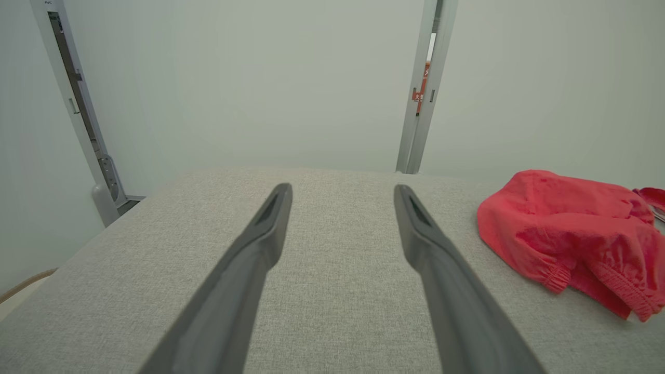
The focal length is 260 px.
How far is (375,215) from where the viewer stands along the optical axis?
0.362 m

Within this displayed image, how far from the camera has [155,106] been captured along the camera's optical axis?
75.9cm

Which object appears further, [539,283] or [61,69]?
[61,69]

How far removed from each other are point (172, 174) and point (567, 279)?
1.013m

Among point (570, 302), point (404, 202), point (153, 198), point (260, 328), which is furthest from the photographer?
point (153, 198)

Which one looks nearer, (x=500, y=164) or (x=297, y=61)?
(x=297, y=61)

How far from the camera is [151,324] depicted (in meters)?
0.217

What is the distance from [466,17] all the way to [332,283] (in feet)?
2.353

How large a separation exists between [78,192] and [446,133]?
999 mm

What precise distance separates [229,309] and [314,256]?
0.236m

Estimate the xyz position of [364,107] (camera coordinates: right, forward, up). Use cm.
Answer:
(9.6, 73.9, 20.6)

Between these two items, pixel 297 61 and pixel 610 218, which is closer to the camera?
pixel 610 218

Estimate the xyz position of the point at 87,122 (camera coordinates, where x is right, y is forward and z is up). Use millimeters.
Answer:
(-790, 783, 179)

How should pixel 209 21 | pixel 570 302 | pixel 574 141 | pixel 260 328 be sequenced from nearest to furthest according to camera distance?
pixel 260 328 → pixel 570 302 → pixel 209 21 → pixel 574 141

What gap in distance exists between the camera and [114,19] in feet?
2.131

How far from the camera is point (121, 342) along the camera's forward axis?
0.202 meters

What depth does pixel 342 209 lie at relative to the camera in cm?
37.3

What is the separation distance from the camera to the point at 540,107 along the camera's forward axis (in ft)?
2.346

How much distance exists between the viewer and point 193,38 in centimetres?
67.0

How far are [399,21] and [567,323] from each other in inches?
26.68

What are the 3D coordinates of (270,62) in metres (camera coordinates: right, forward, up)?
(-0.168, 0.692, 0.320)

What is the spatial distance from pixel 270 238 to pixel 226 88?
76.2 cm

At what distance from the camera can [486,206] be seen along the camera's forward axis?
33.8 centimetres
